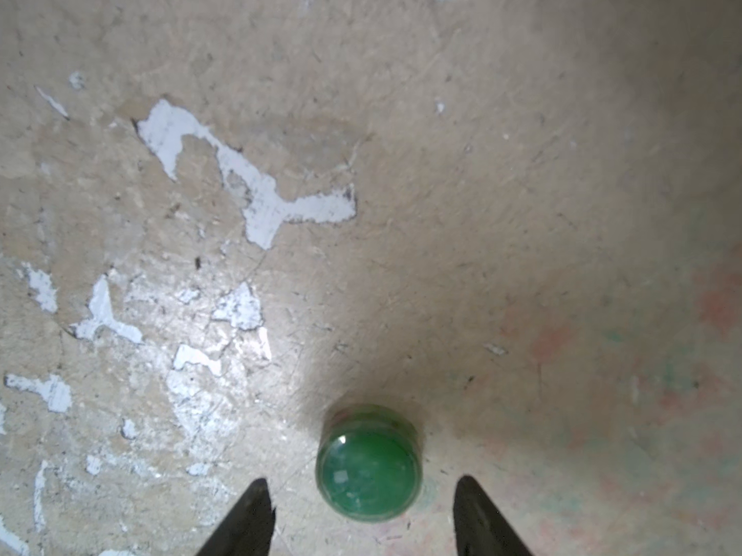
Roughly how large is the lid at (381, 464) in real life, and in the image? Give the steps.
Physical span ≈ 3.2 cm
Edges: (316, 458), (422, 468)
Span in the image = √((422 − 316)² + (468 − 458)²) = 106 px
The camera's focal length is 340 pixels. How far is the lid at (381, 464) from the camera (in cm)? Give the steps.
Depth = focal length × physical span / span in the image = 340 × 3.2 / 106 = 10.3 cm
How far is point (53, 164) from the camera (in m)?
0.099
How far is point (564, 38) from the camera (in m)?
0.083
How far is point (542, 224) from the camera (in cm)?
9.4
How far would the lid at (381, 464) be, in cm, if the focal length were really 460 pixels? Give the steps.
Depth = focal length × physical span / span in the image = 460 × 3.2 / 106 = 13.9 cm
